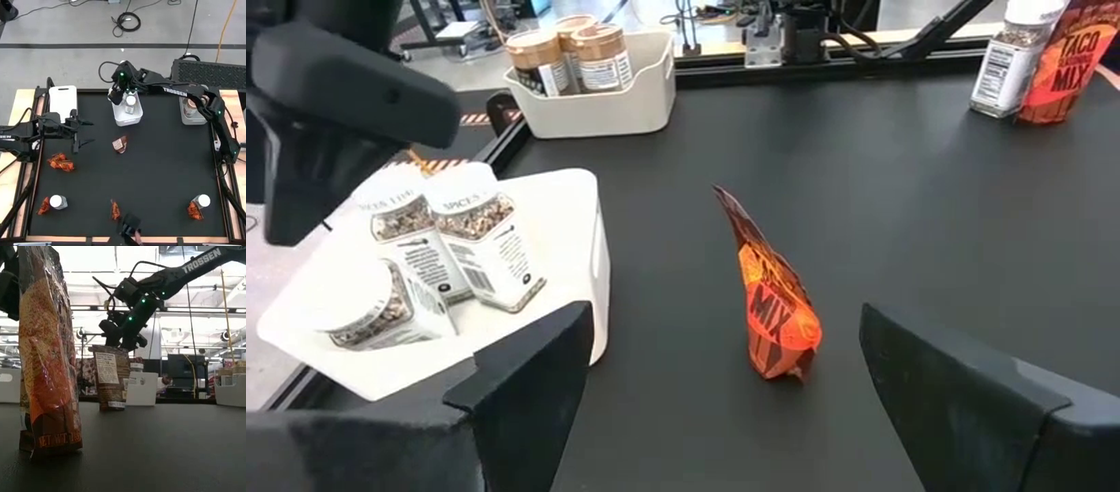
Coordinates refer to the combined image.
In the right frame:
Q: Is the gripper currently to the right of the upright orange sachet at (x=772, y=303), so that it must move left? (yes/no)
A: no
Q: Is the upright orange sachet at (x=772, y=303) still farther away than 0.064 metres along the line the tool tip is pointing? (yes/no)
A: yes
